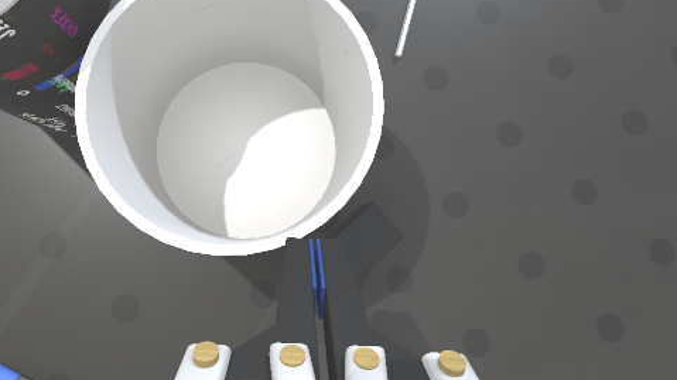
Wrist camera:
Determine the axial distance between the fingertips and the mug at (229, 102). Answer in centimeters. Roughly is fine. 11 cm.
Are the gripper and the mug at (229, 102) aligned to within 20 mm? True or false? False.
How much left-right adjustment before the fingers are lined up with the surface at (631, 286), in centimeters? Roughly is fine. Right by 15 cm.
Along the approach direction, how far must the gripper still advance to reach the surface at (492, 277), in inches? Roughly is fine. 3 in.
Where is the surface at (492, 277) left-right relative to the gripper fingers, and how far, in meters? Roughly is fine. Right by 0.09 m.
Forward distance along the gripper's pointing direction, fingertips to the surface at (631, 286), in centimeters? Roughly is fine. 7 cm.
